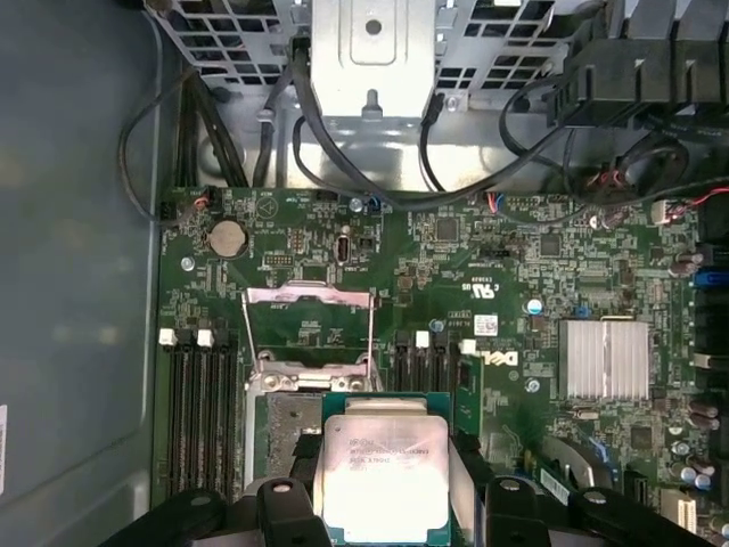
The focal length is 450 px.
Which way, right or left, is the wrong direction to pan the camera to centre the finned heat sink at (604, 359)?
left

To spot the finned heat sink at (604, 359) near the end of an edge-to-edge sweep of the photo, should the sweep begin at the right or left edge?
left

